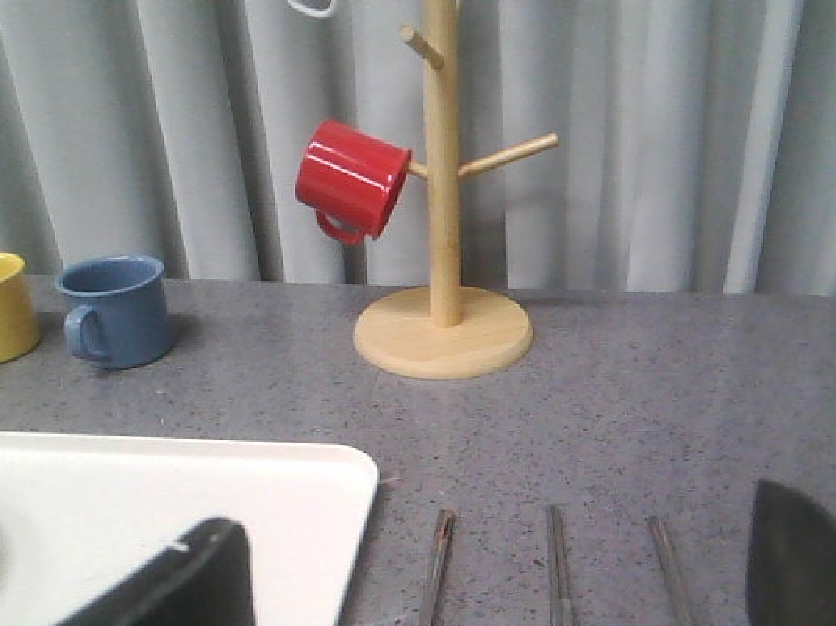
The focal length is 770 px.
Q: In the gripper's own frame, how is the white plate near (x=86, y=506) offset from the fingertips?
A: left 24.2 cm, down 17.1 cm, forward 29.5 cm
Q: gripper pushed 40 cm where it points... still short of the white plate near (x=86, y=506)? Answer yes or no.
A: no
